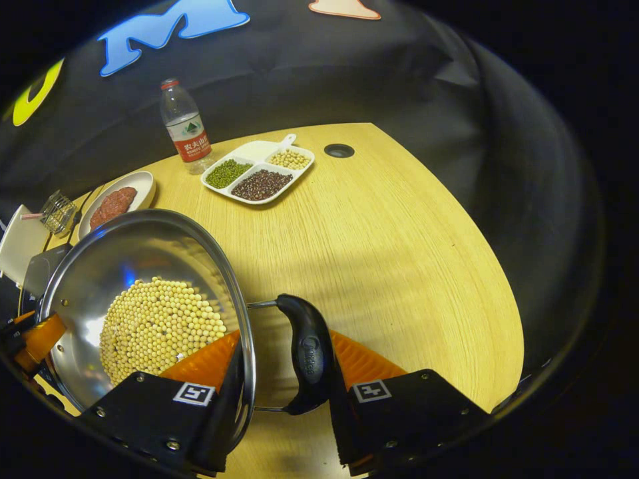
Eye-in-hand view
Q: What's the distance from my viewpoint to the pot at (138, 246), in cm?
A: Approx. 16.2 cm
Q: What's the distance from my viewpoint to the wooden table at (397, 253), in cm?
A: Approx. 23.1 cm
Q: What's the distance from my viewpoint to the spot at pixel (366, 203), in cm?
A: Approx. 27.7 cm
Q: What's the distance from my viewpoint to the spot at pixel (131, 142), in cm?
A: Approx. 31.5 cm
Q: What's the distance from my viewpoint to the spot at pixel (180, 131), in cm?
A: Approx. 25.3 cm
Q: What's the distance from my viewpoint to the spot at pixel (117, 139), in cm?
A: Approx. 28.6 cm
